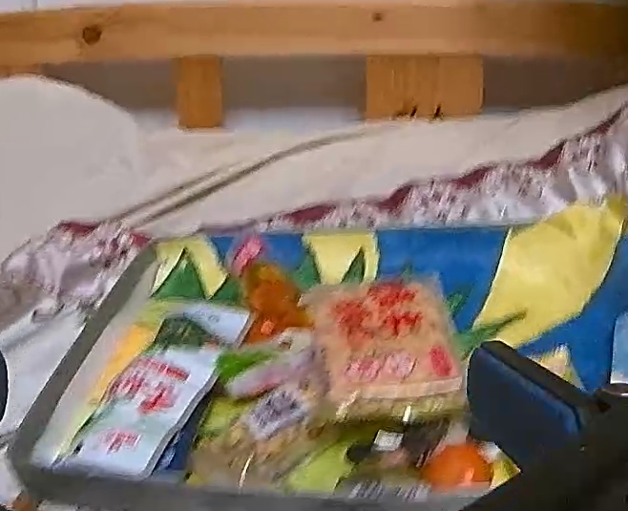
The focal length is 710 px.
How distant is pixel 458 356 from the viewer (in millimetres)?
364

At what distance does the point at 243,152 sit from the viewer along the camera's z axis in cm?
63.6

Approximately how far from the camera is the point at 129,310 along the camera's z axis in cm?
50.5

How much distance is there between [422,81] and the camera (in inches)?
26.72

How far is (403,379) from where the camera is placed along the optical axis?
0.353 meters

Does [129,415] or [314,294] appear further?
[314,294]

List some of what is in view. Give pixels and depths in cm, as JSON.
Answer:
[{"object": "tray", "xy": [87, 358], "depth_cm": 44.4}, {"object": "rice-cracker pack", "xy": [383, 349], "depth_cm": 37.2}, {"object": "white-and-red packet", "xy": [149, 406], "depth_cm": 37.0}]

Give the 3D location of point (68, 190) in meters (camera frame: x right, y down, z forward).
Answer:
(-0.217, -0.056, 0.606)

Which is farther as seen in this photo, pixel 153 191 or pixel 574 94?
pixel 574 94

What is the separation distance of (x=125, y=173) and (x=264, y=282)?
0.771 ft

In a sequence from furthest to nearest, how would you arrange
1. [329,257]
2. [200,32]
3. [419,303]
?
1. [200,32]
2. [329,257]
3. [419,303]

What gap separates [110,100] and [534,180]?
0.419m

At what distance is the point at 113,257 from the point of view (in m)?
0.556

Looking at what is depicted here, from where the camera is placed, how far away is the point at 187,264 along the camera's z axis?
1.790ft

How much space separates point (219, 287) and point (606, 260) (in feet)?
0.913

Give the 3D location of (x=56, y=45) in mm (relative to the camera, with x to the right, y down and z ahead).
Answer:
(-258, -210, 665)

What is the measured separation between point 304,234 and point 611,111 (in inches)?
11.52

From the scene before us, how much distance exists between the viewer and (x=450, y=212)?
552mm
